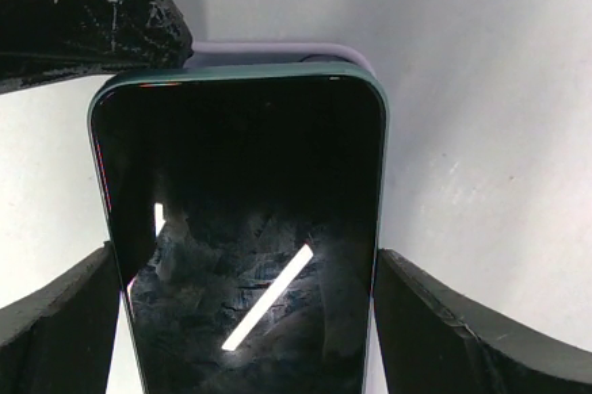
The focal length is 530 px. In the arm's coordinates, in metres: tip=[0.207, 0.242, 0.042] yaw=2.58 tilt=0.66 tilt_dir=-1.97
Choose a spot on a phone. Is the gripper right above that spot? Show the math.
Phone: pixel (241, 171)
Where the gripper would land: (248, 262)
Offset right in the picture ≈ 0.000 m
Offset up in the picture ≈ 0.027 m
Picture right, in the arm's axes = (cos(yaw), sin(yaw)) = (cos(2.58), sin(2.58)) = (-0.846, 0.533)
Picture up, in the arm's axes = (-sin(yaw), cos(yaw)) = (-0.533, -0.846)
Move = offset right × picture right + offset up × picture up = 0.000 × (-0.846, 0.533) + 0.027 × (-0.533, -0.846) = (-0.014, -0.023) m
Target = tip + move = (0.207, 0.242) + (-0.014, -0.023) = (0.193, 0.219) m
Length of the move = √((-0.014)² + (-0.023)²) = 0.027 m
Lined up (within 0.02 m)? 0.027 ≥ 0.02, so no
